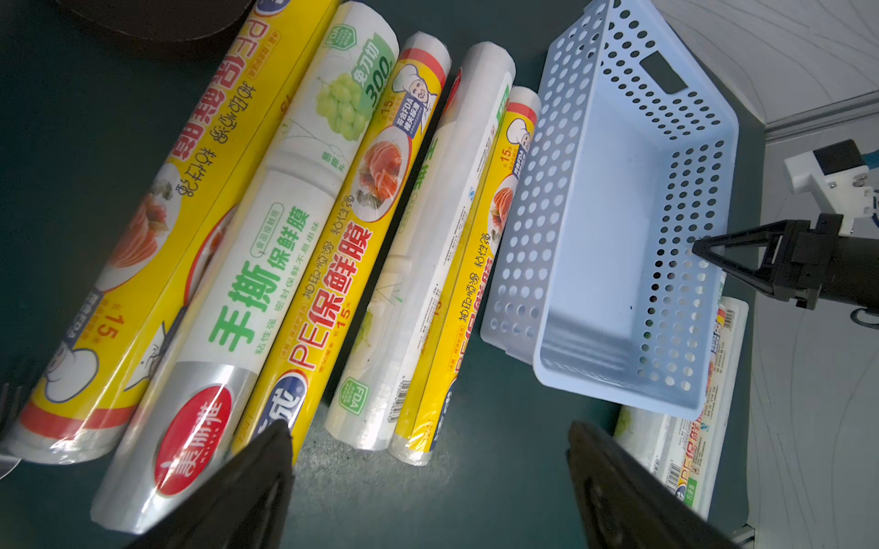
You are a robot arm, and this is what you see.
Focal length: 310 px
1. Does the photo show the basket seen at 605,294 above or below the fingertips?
above
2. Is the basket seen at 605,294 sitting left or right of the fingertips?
right
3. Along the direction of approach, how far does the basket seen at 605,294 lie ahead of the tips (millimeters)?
around 262 mm
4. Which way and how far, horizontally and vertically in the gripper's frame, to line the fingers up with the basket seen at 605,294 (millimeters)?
right 210 mm / down 112 mm
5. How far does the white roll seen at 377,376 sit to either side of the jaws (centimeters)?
left 3.8 cm
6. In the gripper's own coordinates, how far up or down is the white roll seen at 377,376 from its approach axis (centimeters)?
down 6.5 cm
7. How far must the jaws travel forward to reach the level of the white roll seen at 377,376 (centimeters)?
around 8.9 cm
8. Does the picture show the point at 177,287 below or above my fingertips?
above
